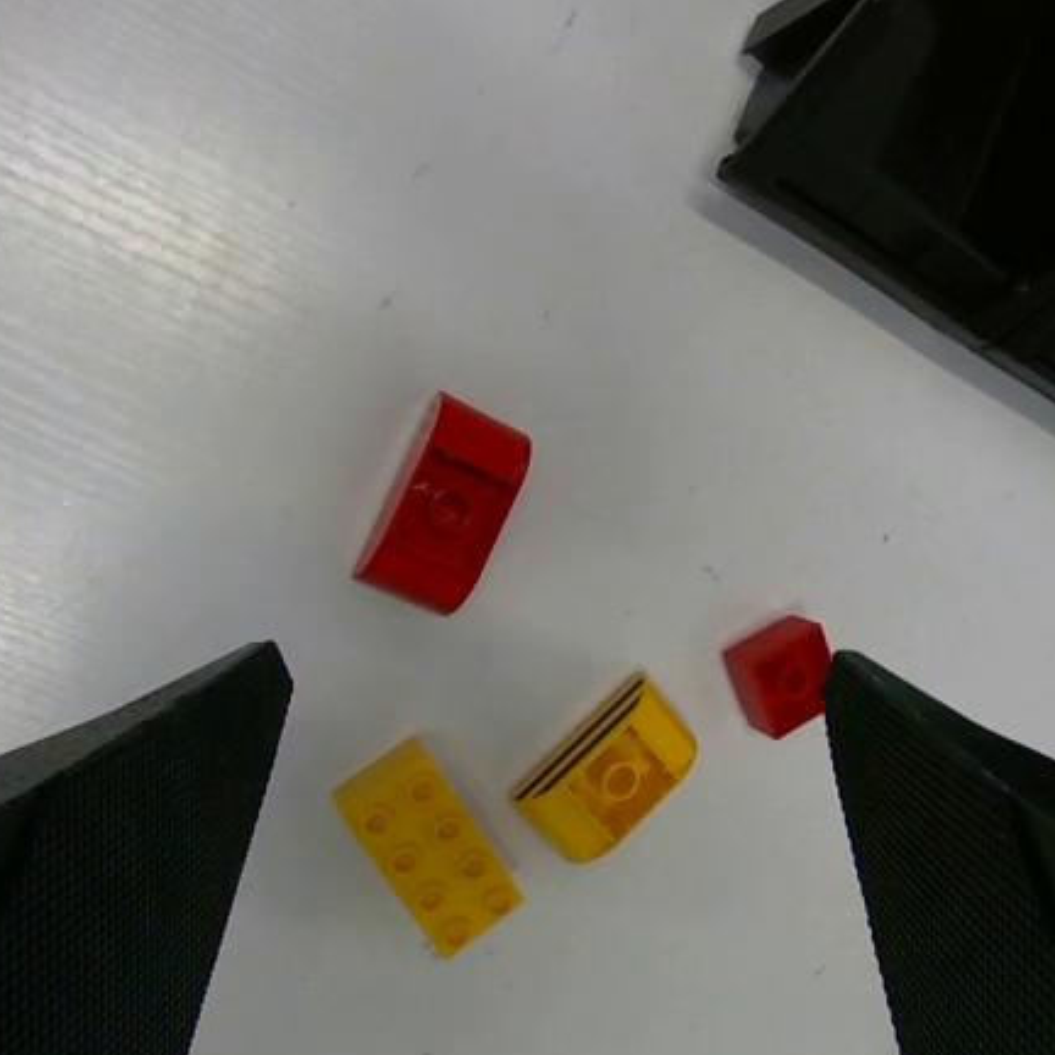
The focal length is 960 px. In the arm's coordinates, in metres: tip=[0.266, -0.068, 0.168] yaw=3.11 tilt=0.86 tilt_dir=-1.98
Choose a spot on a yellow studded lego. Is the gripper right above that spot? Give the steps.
Yellow studded lego: pixel (404, 812)
Where the gripper would land: (381, 568)
Gap right in the picture ≈ 0.006 m
Gap up in the picture ≈ -0.075 m
Picture right, in the arm's axes = (cos(yaw), sin(yaw)) = (cos(3.11), sin(3.11)) = (-1.000, 0.032)
Picture up, in the arm's axes = (-sin(yaw), cos(yaw)) = (-0.032, -1.000)
Move = gap right × picture right + gap up × picture up = 0.006 × (-1.000, 0.032) + (-0.075) × (-0.032, -1.000) = (-0.004, 0.075) m
Goal = tip + move = (0.266, -0.068) + (-0.004, 0.075) = (0.262, 0.007) m
Length of the move = √((-0.004)² + 0.075²) = 0.075 m
Lined up (within 0.02 m)? 0.075 ≥ 0.02, so no
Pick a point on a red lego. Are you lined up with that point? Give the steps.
Red lego: pixel (453, 496)
Where the gripper would land: (381, 568)
Gap right in the picture ≈ 0.020 m
Gap up in the picture ≈ 0.021 m
Picture right, in the arm's axes = (cos(yaw), sin(yaw)) = (cos(3.11), sin(3.11)) = (-1.000, 0.032)
Picture up, in the arm's axes = (-sin(yaw), cos(yaw)) = (-0.032, -1.000)
Move = gap right × picture right + gap up × picture up = 0.020 × (-1.000, 0.032) + 0.021 × (-0.032, -1.000) = (-0.021, -0.020) m
Goal = tip + move = (0.266, -0.068) + (-0.021, -0.020) = (0.245, -0.088) m
Length of the move = √((-0.021)² + (-0.020)²) = 0.029 m
Lined up (within 0.02 m)? 0.029 ≥ 0.02, so no
